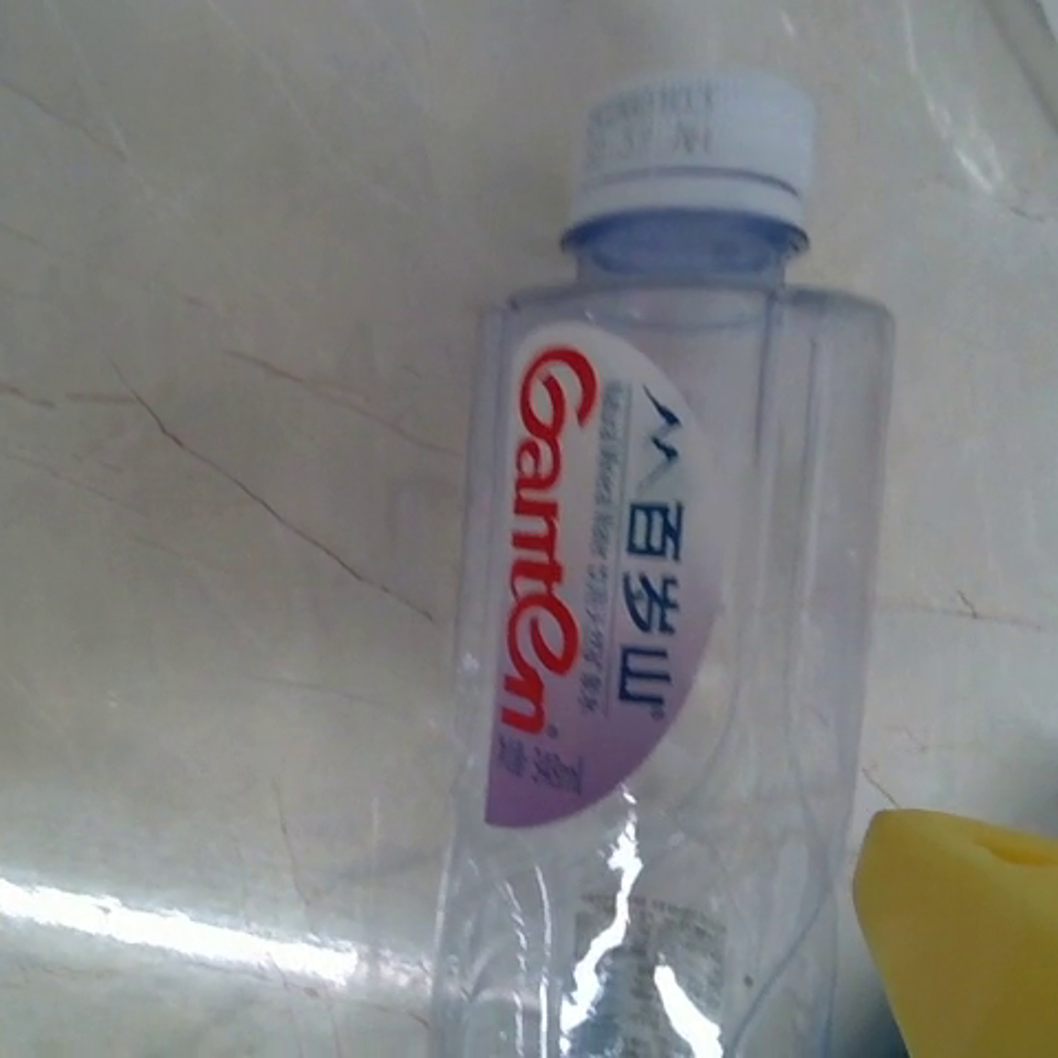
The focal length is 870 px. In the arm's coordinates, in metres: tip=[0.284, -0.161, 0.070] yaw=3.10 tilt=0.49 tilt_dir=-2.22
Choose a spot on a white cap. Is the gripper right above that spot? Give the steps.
White cap: at (679, 142)
Where the gripper would land: (329, 727)
Offset right in the picture ~ 0.038 m
Offset up in the picture ~ 0.083 m
Picture right, in the arm's axes = (cos(yaw), sin(yaw)) = (cos(3.10), sin(3.10)) = (-0.999, 0.042)
Picture up, in the arm's axes = (-sin(yaw), cos(yaw)) = (-0.042, -0.999)
Move = offset right * picture right + offset up * picture up = 0.038 * (-0.999, 0.042) + 0.083 * (-0.042, -0.999) = (-0.041, -0.081) m
Goal = tip + move = (0.284, -0.161) + (-0.041, -0.081) = (0.243, -0.242) m
Length of the move = sqrt((-0.041)**2 + (-0.081)**2) = 0.091 m
Lined up (within 0.02 m)? 0.091 >= 0.02, so no
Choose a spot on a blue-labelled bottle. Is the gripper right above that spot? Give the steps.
Blue-labelled bottle: at (675, 490)
Where the gripper would land: (329, 727)
Offset right in the picture ~ 0.030 m
Offset up in the picture ~ 0.039 m
Picture right, in the arm's axes = (cos(yaw), sin(yaw)) = (cos(3.10), sin(3.10)) = (-0.999, 0.042)
Picture up, in the arm's axes = (-sin(yaw), cos(yaw)) = (-0.042, -0.999)
Move = offset right * picture right + offset up * picture up = 0.030 * (-0.999, 0.042) + 0.039 * (-0.042, -0.999) = (-0.032, -0.038) m
Goal = tip + move = (0.284, -0.161) + (-0.032, -0.038) = (0.252, -0.199) m
Length of the move = sqrt((-0.032)**2 + (-0.038)**2) = 0.050 m
Lined up (within 0.02 m)? 0.050 >= 0.02, so no
